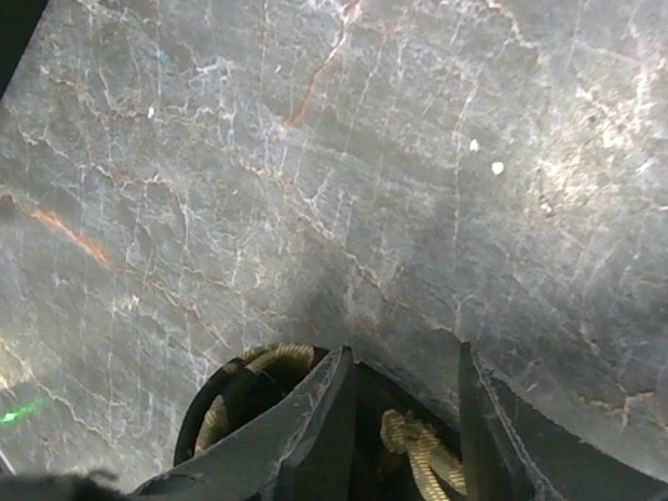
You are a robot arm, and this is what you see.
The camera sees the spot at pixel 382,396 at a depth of 0.162 metres.
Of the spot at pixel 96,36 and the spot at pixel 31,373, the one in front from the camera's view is the spot at pixel 96,36.
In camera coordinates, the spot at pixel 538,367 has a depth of 0.139 metres.
